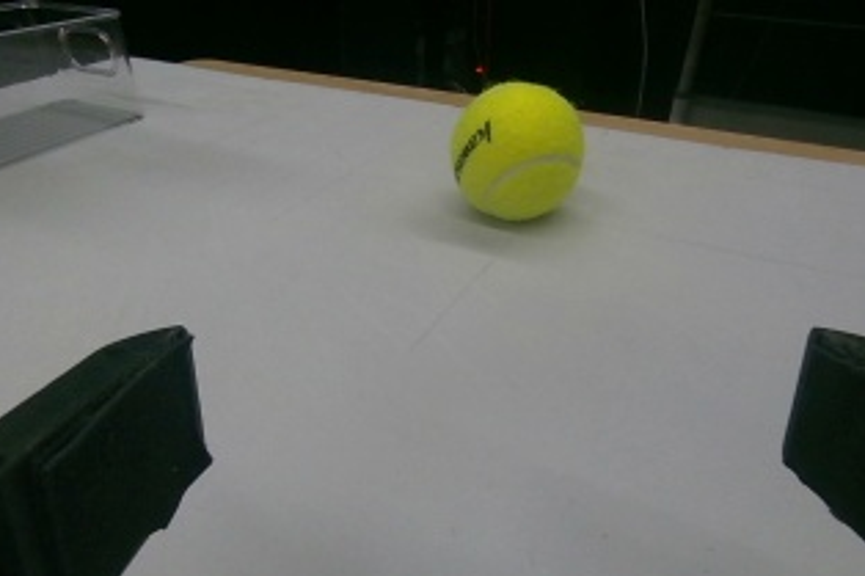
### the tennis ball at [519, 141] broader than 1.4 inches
yes

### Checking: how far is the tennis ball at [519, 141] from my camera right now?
26.4 centimetres

